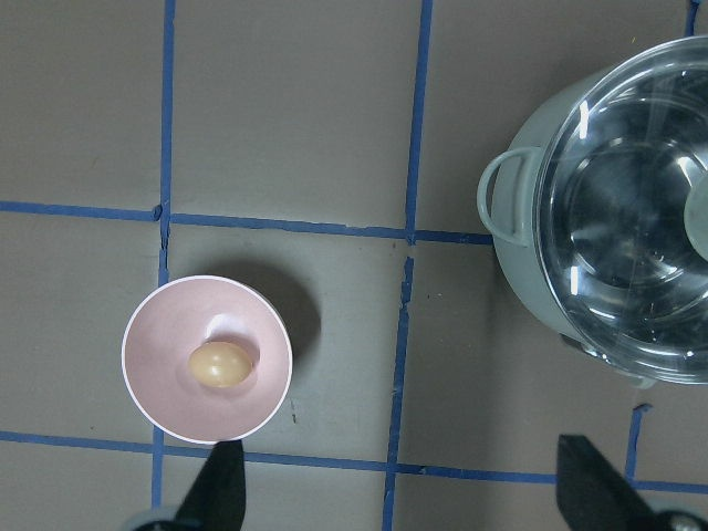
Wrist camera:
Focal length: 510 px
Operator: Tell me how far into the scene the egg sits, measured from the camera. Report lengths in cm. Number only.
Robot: 47.7
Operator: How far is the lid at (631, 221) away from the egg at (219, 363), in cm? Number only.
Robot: 39.0
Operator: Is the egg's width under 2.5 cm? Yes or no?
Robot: no
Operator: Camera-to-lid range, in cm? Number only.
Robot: 44.8
